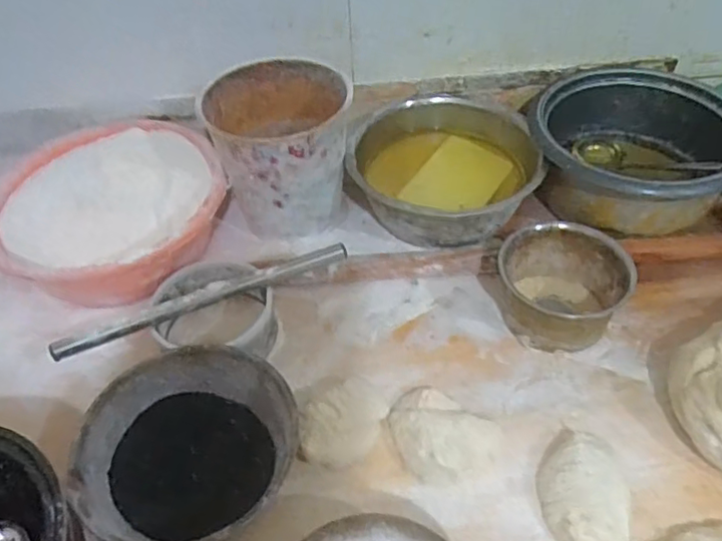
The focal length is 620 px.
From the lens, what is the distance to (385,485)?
570mm

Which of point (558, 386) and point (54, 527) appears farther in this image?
point (558, 386)

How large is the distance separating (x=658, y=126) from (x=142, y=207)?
2.265 ft

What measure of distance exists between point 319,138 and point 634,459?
1.480ft

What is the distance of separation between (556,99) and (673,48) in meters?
0.18

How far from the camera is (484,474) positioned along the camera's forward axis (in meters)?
0.56

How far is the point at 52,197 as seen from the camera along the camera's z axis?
2.531 ft

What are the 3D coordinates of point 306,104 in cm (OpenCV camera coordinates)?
(-6.9, -20.9, 77.9)

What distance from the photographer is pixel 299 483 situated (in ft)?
1.88

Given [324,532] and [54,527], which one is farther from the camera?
[324,532]

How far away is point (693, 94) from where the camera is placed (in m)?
0.76

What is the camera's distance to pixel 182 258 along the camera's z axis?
73.7 centimetres

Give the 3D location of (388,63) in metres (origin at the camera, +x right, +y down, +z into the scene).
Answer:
(0.036, -0.269, 0.804)

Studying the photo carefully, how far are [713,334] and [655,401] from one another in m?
0.09

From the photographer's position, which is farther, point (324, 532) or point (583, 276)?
point (583, 276)

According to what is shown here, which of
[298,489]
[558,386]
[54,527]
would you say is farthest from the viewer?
[558,386]

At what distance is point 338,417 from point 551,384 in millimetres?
227

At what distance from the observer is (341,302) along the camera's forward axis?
2.371 ft

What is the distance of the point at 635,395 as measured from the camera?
627mm

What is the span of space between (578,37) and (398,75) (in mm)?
240

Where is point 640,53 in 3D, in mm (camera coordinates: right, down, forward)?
(369, -287, 817)

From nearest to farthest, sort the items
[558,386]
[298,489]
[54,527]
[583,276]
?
1. [54,527]
2. [298,489]
3. [558,386]
4. [583,276]

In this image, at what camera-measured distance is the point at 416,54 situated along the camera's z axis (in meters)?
0.80
